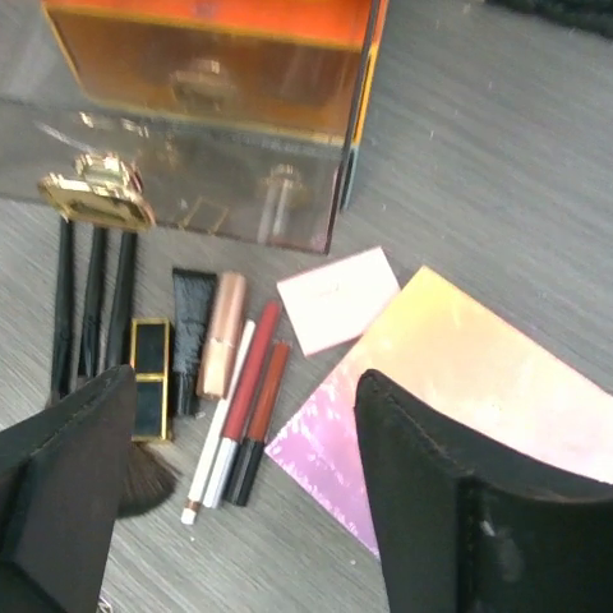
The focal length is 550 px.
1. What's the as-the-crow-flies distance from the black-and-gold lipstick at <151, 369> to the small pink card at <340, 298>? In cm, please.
12.6
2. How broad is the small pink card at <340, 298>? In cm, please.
5.1
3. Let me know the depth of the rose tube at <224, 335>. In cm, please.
34.0
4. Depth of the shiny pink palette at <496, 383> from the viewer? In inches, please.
12.1
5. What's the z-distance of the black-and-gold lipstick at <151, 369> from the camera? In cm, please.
33.2
